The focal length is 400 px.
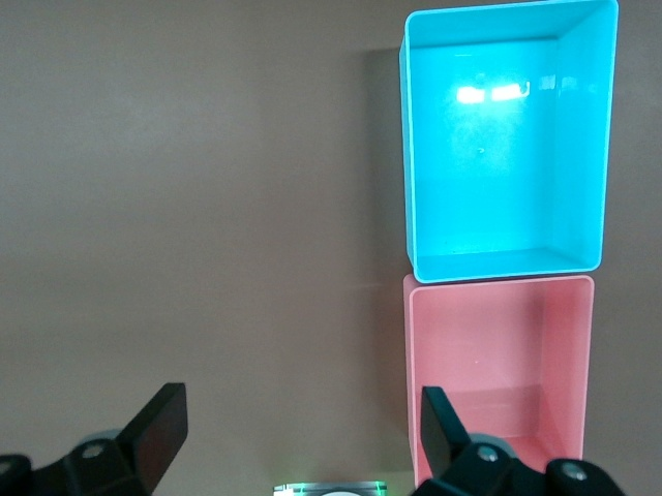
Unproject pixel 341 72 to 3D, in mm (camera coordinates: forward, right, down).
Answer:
(552, 11, -245)

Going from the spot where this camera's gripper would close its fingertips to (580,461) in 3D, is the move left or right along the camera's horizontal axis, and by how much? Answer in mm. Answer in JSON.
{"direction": "right", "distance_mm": 73}

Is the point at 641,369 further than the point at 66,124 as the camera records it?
Yes

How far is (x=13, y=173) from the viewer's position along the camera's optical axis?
0.579 metres

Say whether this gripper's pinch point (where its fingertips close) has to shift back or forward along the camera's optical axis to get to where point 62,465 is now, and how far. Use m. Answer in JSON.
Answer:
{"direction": "back", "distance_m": 0.061}

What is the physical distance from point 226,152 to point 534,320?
538 mm

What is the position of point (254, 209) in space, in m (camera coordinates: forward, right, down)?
(0.591, -0.116, -0.060)

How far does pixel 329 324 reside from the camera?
628mm

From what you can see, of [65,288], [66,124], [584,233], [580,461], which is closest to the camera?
[580,461]

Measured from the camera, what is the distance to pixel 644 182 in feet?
1.912

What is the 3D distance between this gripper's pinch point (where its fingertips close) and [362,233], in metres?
0.446

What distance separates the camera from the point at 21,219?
0.593 metres

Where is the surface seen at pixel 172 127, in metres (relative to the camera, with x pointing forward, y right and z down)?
(0.566, -0.230, -0.174)

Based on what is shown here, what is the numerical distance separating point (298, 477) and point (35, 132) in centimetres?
68.2

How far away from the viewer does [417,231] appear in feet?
1.976

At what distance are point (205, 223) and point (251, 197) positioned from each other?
0.265ft

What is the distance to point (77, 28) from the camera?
53.9cm

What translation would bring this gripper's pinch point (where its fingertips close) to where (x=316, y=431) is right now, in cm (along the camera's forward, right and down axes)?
(50.4, -1.9, 24.5)

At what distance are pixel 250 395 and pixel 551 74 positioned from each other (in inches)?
26.05

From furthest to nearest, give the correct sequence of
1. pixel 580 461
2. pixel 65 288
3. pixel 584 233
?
pixel 65 288 → pixel 584 233 → pixel 580 461

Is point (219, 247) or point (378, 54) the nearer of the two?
point (378, 54)

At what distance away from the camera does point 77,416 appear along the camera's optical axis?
661 mm

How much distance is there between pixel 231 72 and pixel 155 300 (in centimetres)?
35.7

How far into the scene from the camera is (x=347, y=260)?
23.90 inches

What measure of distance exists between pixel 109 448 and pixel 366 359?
55.8cm

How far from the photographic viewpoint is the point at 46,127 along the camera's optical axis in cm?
56.6

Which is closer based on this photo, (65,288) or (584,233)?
(584,233)
